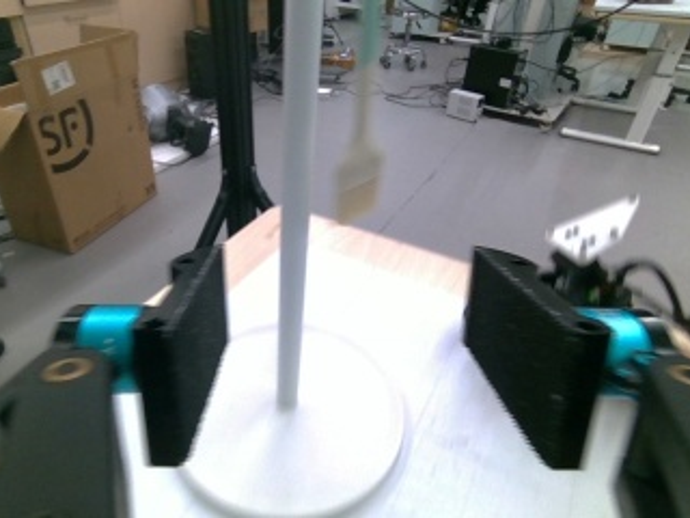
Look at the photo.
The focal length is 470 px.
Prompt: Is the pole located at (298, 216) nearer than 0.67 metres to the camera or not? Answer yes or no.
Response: Yes

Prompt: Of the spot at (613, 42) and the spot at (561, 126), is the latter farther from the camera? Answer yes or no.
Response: No

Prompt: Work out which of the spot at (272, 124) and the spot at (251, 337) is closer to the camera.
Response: The spot at (251, 337)

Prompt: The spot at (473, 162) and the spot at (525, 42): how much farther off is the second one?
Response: Approx. 0.56 metres

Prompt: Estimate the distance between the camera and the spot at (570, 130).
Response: Approx. 3.05 metres

